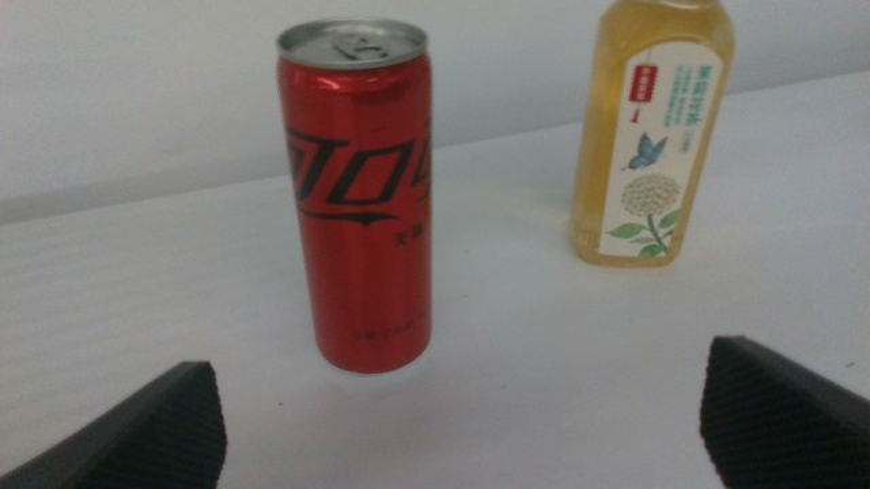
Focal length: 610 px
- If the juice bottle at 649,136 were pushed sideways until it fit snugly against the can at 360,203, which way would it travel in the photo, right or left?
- left
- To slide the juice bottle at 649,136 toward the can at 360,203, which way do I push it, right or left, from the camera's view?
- left
